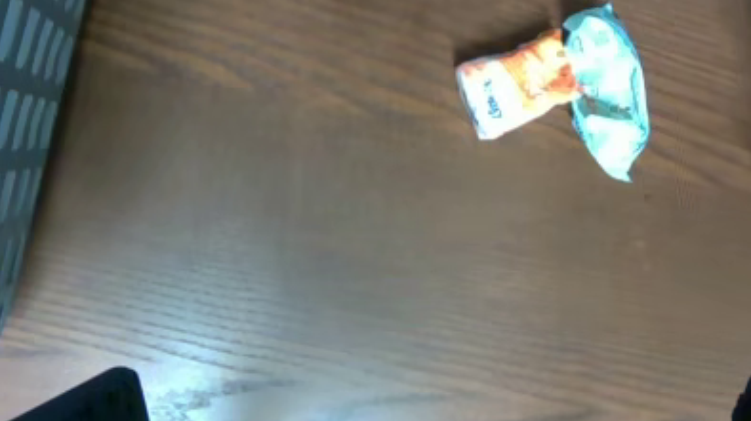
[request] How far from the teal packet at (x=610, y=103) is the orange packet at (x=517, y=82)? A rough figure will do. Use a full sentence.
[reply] The distance separating the orange packet at (x=517, y=82) and the teal packet at (x=610, y=103) is roughly 66 millimetres.
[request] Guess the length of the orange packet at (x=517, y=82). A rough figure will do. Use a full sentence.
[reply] The span of the orange packet at (x=517, y=82) along its longest direction is 71 millimetres.
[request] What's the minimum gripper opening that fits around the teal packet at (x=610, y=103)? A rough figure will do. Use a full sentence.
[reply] A gripper closing on the teal packet at (x=610, y=103) needs an opening of about 41 millimetres.
